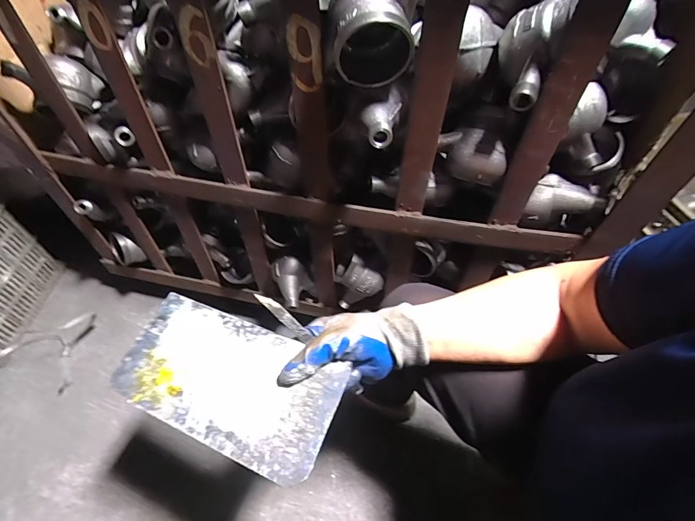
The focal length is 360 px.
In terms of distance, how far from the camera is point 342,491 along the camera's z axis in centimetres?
70.2

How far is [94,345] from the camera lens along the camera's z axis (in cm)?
88.8

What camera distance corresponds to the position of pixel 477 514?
661 mm

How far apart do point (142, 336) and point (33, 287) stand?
2.549 ft

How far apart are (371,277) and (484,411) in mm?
317

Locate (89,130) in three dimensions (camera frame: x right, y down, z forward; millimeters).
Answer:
(-398, -200, 556)

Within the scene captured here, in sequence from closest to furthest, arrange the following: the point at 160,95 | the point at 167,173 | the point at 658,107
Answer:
1. the point at 658,107
2. the point at 160,95
3. the point at 167,173

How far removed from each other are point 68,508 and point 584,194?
1.021m

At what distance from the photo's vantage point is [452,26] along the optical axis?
0.466 metres

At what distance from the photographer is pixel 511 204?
0.480m

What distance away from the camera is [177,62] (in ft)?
1.521

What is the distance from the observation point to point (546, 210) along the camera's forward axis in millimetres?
478

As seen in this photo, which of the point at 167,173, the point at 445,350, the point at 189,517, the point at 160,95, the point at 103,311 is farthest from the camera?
the point at 103,311

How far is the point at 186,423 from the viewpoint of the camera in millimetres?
348

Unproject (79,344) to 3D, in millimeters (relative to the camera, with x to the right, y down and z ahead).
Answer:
(-654, 206, 880)

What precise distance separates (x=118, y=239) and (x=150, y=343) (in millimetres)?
474

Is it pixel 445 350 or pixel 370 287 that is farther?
pixel 370 287

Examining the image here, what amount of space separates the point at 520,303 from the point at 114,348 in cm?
92.4

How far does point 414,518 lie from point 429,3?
81.8 centimetres

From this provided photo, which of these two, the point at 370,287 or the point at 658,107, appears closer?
the point at 658,107

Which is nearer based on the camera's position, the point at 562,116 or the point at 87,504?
the point at 562,116

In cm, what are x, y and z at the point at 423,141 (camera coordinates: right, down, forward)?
(9.1, -14.4, 43.6)

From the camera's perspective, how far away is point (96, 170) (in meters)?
0.610
